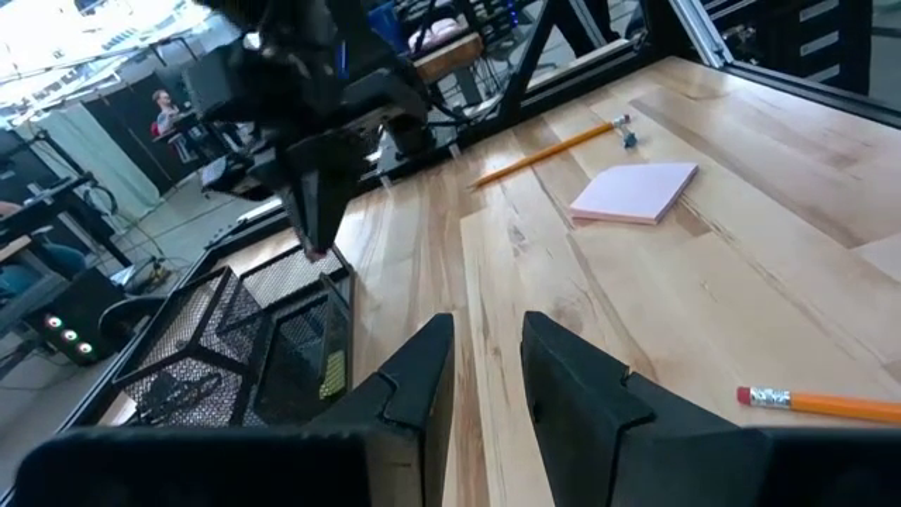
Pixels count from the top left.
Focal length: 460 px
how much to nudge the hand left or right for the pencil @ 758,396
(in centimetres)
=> right by 12.8 centimetres
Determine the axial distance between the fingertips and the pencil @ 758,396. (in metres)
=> 0.076 metres
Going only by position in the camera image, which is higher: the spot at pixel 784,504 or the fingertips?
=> the fingertips
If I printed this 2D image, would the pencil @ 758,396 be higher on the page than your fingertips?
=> no
